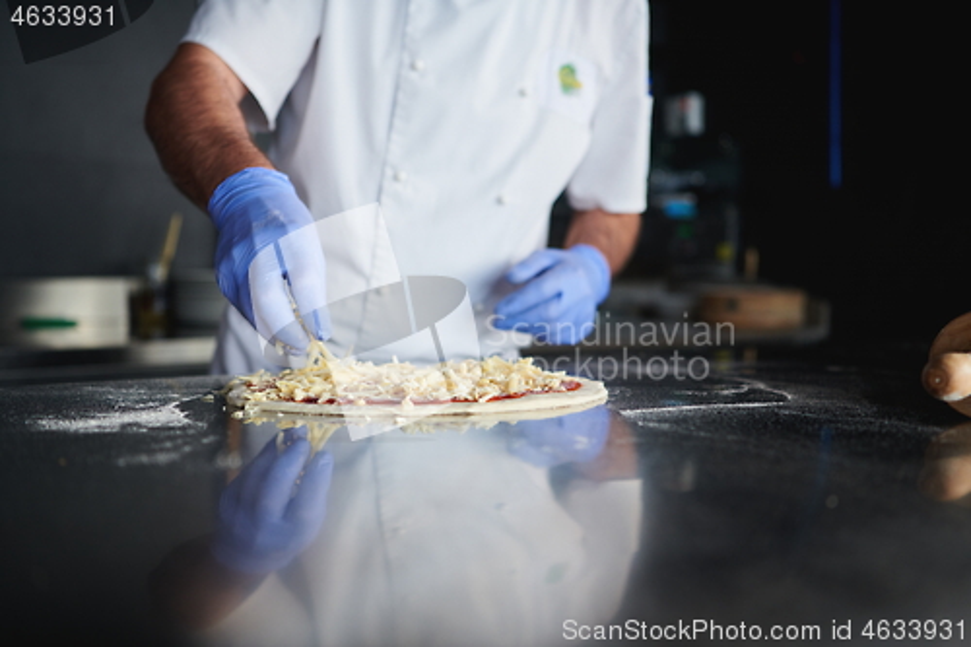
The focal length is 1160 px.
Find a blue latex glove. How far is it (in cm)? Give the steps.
Pixel: (270, 257)
Edges: (241, 171), (301, 350)
Size in the image = √((301 - 241)² + (350 - 171)²) = 189 px
Actual size ≈ 16.7 cm
Depth = focal length × actual size / size in the image = 1160 × 16.7 / 189 = 102.5 cm
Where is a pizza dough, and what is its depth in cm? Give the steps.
Pixel: (410, 391)
Edges: (228, 391), (604, 391)
Size in the image = 604 - 228 = 376 px
Actual size ≈ 32.7 cm
Depth = focal length × actual size / size in the image = 1160 × 32.7 / 376 = 100.9 cm
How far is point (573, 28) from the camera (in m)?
1.368
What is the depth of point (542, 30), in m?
1.303
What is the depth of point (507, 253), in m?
1.341
